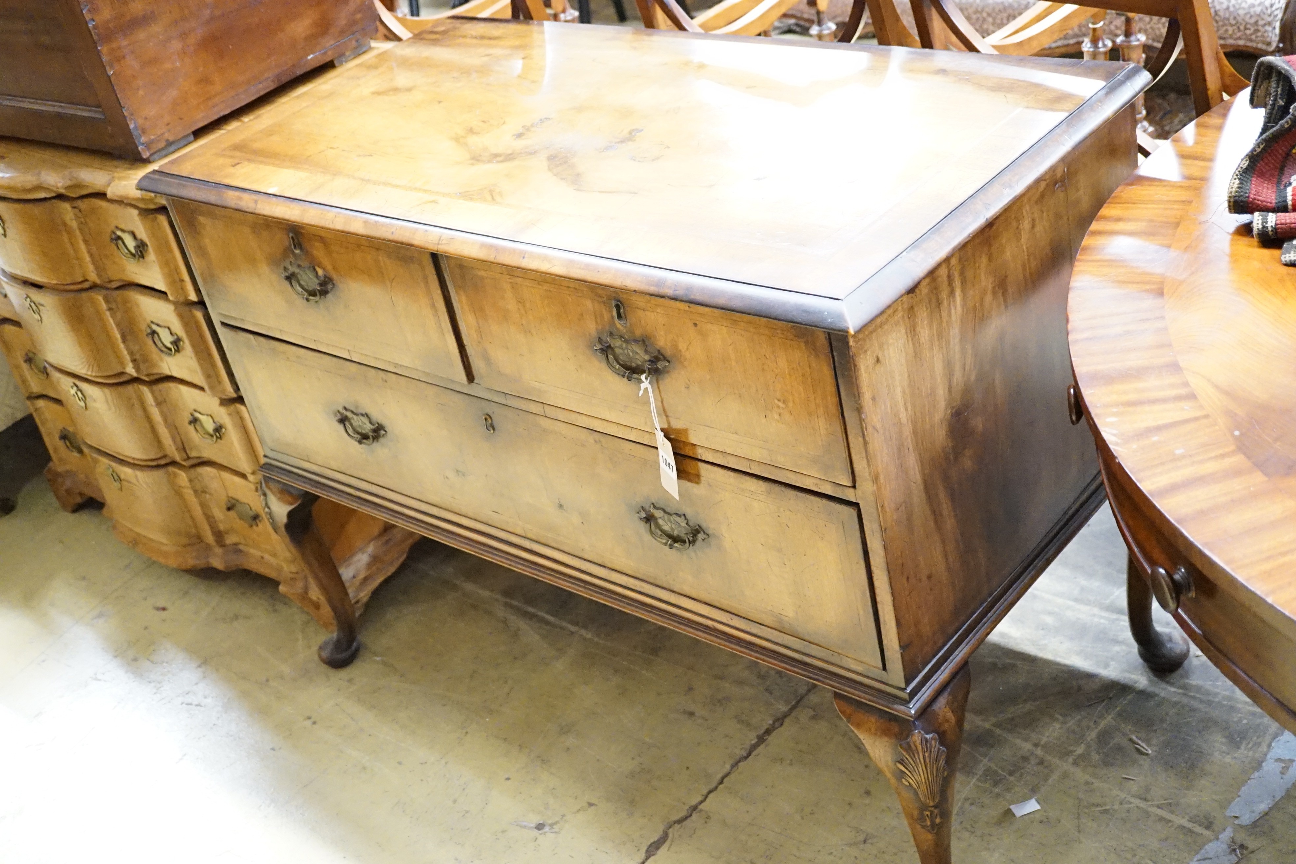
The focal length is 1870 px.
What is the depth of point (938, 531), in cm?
201.6
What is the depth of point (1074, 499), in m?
2.253
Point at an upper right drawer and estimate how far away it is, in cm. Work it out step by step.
Pixel: (671, 343)
Opposite edges: (458, 305), (839, 421)
Apparent size = √((839 − 458)² + (421 − 305)²) = 398 px
Actual size ≈ 42.4 cm
Distance from the camera = focal length × actual size / apparent size = 1870 × 42.4 / 398 = 199.2 cm
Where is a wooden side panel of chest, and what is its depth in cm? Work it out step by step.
Pixel: (980, 413)
Opposite edges: (914, 678), (1120, 114)
Apparent size = √((1120 − 914)² + (678 − 114)²) = 600 px
Actual size ≈ 65.4 cm
Distance from the camera = focal length × actual size / apparent size = 1870 × 65.4 / 600 = 203.8 cm
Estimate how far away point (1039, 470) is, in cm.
216.8
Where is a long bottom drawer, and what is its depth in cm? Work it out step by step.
Pixel: (574, 494)
Opposite edges: (237, 374), (870, 597)
Apparent size = √((870 − 237)² + (597 − 374)²) = 671 px
Actual size ≈ 79.0 cm
Distance from the camera = focal length × actual size / apparent size = 1870 × 79.0 / 671 = 220.2 cm
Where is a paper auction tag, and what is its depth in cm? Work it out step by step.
Pixel: (661, 445)
Opposite edges: (643, 374), (677, 500)
Apparent size = √((677 − 643)² + (500 − 374)²) = 131 px
Actual size ≈ 14.2 cm
Distance from the camera = focal length × actual size / apparent size = 1870 × 14.2 / 131 = 202.7 cm
